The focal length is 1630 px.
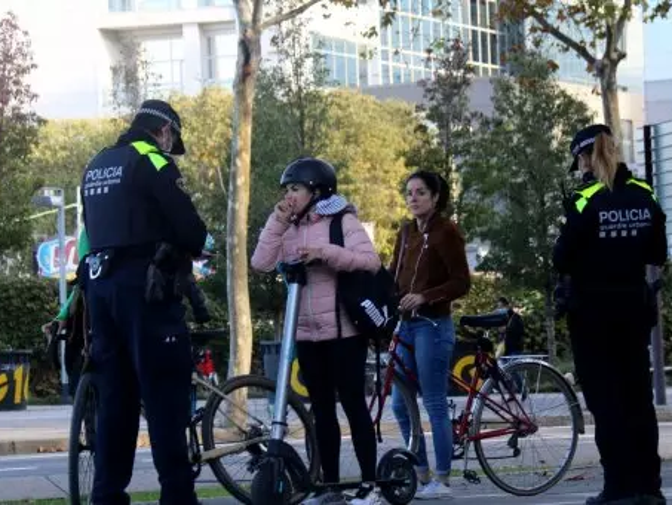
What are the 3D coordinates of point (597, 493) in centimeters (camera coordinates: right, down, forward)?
(146, 135, 916)

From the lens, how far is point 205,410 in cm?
854

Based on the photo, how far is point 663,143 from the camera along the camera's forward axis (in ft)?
67.2

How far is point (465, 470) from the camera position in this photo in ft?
32.6

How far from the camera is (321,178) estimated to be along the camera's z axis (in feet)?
26.8

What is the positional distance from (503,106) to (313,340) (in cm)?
2691

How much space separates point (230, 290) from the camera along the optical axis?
1856 centimetres

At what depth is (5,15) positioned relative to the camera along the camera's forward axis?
36.9 metres

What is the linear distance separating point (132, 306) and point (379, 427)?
2468mm

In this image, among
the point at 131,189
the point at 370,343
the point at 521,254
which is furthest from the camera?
the point at 521,254

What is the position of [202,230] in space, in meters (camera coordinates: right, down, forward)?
(-0.60, -0.10, 7.37)

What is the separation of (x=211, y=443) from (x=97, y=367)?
1.07m

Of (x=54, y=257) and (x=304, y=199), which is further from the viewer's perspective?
(x=54, y=257)

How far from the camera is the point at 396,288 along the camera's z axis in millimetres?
9350

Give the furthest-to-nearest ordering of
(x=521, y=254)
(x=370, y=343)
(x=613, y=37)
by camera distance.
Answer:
(x=521, y=254), (x=613, y=37), (x=370, y=343)

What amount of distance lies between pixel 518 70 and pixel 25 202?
1089cm

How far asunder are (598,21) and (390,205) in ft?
125

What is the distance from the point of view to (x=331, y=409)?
27.2 ft

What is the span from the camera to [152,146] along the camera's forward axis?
751 cm

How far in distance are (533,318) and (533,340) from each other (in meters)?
0.52

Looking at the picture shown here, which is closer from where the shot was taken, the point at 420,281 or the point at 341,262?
the point at 341,262

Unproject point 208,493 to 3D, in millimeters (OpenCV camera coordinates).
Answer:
(-744, 1405, 9490)

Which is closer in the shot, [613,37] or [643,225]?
[643,225]
